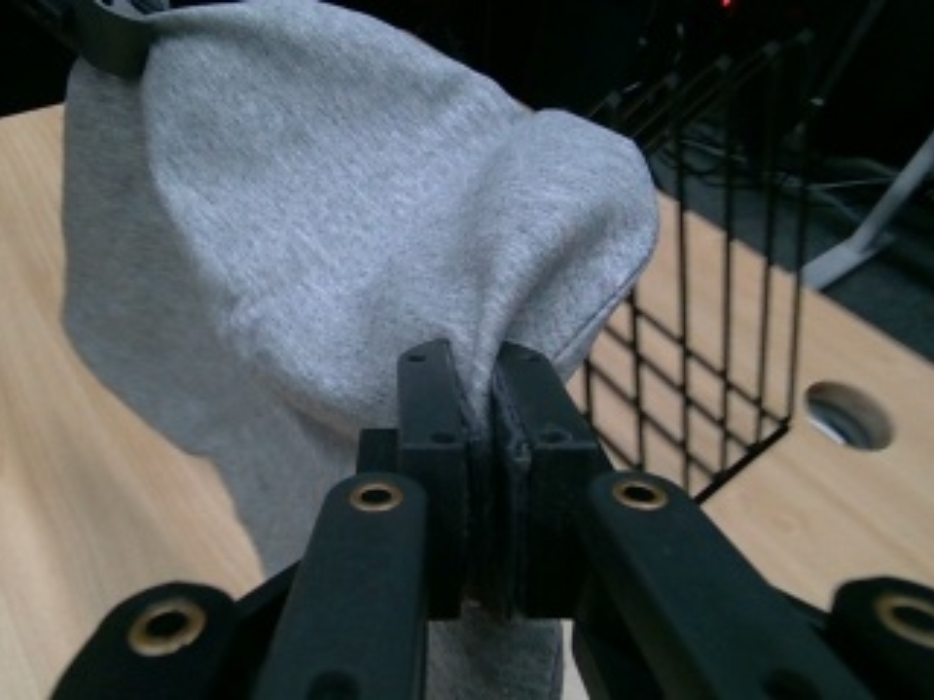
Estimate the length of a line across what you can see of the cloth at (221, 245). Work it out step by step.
True size ≈ 15.9 cm
Edge pixels: (73, 345), (478, 74)
Size in pixels = √((478 − 73)² + (345 − 74)²) = 487 px
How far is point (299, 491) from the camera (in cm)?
17.0
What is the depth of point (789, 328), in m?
0.411
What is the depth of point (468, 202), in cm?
15.9
